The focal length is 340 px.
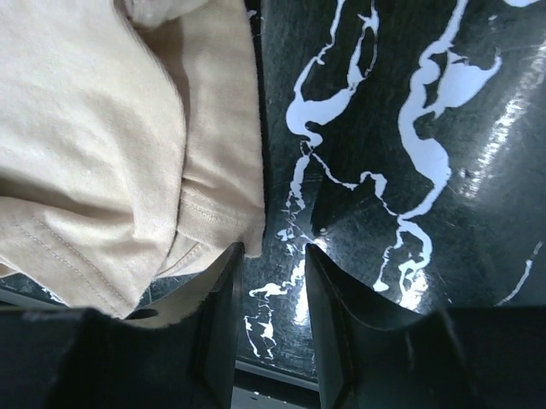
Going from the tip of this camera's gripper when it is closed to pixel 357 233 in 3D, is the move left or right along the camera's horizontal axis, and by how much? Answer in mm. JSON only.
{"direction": "right", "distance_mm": 38}

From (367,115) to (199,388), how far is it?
0.099 m

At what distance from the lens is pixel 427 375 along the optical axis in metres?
0.037

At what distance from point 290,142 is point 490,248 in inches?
3.70

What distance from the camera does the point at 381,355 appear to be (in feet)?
0.164

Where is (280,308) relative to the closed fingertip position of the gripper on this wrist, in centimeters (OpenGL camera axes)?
(0.4, -3.8, -4.2)

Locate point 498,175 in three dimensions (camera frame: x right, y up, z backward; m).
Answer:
(0.081, 0.012, -0.120)

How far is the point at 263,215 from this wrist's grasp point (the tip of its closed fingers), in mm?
17

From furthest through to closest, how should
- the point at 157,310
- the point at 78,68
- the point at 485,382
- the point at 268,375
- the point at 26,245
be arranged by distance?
1. the point at 268,375
2. the point at 26,245
3. the point at 78,68
4. the point at 157,310
5. the point at 485,382

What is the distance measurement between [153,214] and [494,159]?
0.136 metres

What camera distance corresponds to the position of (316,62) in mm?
113

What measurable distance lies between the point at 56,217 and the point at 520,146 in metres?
0.197

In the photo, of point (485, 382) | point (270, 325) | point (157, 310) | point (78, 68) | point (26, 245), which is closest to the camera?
point (485, 382)

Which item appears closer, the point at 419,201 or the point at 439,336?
the point at 439,336

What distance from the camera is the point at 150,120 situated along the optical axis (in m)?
0.130

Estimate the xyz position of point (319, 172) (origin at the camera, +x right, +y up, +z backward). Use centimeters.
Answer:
(1.7, 1.4, -13.6)

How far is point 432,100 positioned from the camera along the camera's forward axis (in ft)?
0.364

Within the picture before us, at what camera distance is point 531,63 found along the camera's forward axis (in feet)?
0.325

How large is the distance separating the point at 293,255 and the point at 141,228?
0.074 m

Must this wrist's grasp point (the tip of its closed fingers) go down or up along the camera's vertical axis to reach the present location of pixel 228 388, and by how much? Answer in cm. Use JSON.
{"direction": "down", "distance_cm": 3.9}

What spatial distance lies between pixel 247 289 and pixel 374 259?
0.073 meters

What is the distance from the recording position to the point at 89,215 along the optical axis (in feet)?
0.538

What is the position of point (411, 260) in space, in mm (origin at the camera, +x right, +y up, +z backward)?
(61, -24, -151)

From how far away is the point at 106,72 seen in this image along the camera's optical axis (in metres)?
0.119

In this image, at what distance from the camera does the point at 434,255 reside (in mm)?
146

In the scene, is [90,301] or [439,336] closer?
[439,336]

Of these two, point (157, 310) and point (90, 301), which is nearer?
point (157, 310)
